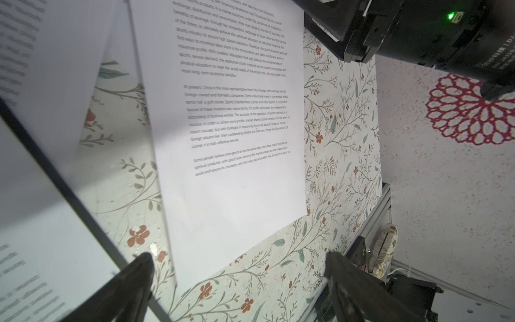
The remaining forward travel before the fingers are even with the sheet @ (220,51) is 6in.
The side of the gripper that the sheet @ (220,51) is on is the left.
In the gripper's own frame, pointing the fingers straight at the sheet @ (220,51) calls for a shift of 1in to the left and 4in up.
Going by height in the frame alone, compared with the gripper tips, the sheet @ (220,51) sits higher.
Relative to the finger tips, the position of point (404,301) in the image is lower.
